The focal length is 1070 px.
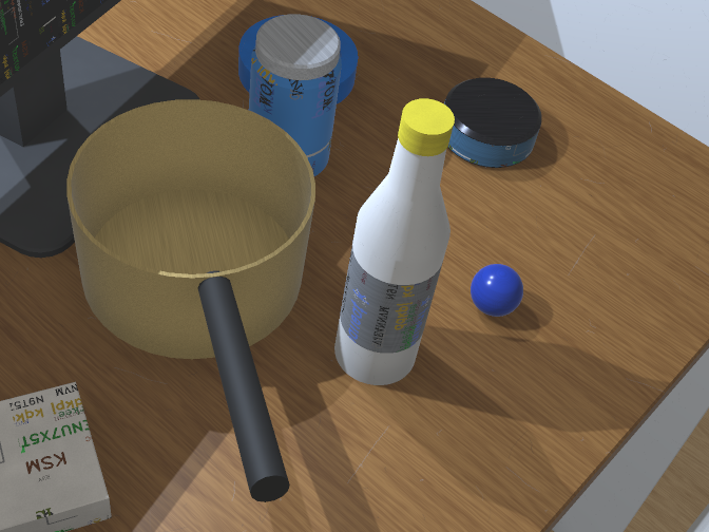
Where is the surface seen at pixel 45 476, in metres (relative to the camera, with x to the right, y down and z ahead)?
(-0.190, 0.130, 0.657)

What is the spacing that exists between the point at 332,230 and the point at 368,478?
0.221 m

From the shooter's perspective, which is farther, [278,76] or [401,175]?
[278,76]

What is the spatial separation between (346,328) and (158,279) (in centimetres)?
13.4

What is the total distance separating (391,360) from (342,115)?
28.4 centimetres

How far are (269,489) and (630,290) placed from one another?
1.294 ft

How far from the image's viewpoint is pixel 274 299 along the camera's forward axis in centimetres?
74.8

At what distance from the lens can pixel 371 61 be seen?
992 millimetres

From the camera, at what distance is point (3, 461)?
2.166ft

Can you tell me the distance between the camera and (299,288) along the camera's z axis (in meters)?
0.800

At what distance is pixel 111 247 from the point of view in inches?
31.86

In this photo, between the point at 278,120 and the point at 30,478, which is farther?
the point at 278,120

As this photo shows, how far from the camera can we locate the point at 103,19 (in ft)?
3.233

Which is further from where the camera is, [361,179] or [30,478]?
[361,179]

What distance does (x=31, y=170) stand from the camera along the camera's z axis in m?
0.842

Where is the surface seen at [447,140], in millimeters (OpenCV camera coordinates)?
(53, -71, 608)

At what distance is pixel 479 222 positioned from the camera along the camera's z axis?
0.876m
